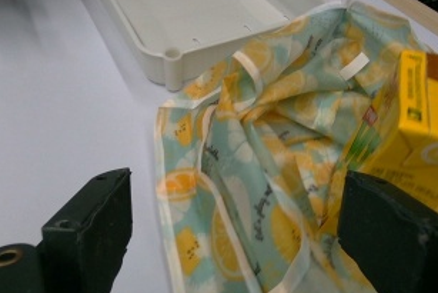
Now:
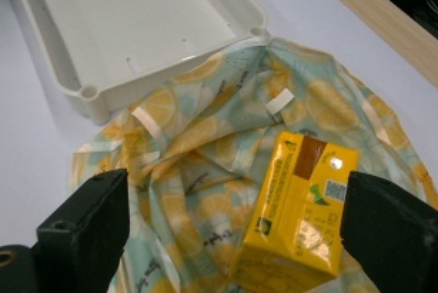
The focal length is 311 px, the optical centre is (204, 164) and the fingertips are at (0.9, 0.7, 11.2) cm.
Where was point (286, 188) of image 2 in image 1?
[424, 89]
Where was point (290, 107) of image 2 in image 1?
[365, 71]
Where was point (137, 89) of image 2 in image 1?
[212, 57]
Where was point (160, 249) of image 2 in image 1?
[268, 180]
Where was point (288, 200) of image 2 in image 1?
[431, 97]
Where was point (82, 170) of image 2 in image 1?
[164, 126]
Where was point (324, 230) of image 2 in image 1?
out of view
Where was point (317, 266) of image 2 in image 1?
out of view
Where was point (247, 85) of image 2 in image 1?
[325, 48]
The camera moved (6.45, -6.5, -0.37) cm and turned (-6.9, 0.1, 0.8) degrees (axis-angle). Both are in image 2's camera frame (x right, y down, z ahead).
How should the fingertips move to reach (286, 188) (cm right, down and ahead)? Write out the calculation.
Match in image 1: (424, 89)
Lens distortion: small
With the camera's turn undone = (424, 89) rotated by (6.9, -0.1, -0.8) degrees = (430, 45)
Disparity in x = 430 - 286 = 144 px
Pixels from centre = 430 - 204 = 226 px
Depth = (focal length * move right - pixels from centre * move ahead) / disparity = (311 * 6.45 - 226 * (-0.37)) / 144 = (2005.95 - (-83.62)) / 144 = 2089.57 / 144 = 14.5 cm
Right of the camera = (x - centre x) * depth / focal length = (286 - 204) * 14.5 / 311 = 3.8 cm
Down from the camera = (y - centre y) * depth / focal length = (188 - 164) * 14.5 / 311 = 1.1 cm
From the fingertips = (right, down, depth) - fingertips = (3.8, 1.1, 14.5) - (0.9, 0.7, 11.2) = (2.9, 0.4, 3.3) cm
Between the fingers? no
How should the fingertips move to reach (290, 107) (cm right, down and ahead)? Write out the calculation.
Match in image 1: (365, 71)
Lens distortion: small
With the camera's turn undone = (365, 71) rotated by (6.9, -0.1, -0.8) degrees = (370, 26)
Disparity in y = 26 - 107 = -81 px
Pixels from centre = 26 - 164 = -138 px
Depth = (focal length * move down - pixels from centre * move ahead) / disparity = (311 * (-6.5) - (-138) * (-0.37)) / (-81) = (-2021.5 - 51.06) / (-81) = -2072.56 / (-81) = 25.6 cm
Right of the camera = (x - centre x) * depth / focal length = (290 - 204) * 25.6 / 311 = 7.1 cm
Down from the camera = (y - centre y) * depth / focal length = (107 - 164) * 25.6 / 311 = -4.7 cm
From the fingertips = (right, down, depth) - fingertips = (7.1, -4.7, 25.6) - (0.9, 0.7, 11.2) = (6.2, -5.4, 14.4) cm
Between the fingers? no
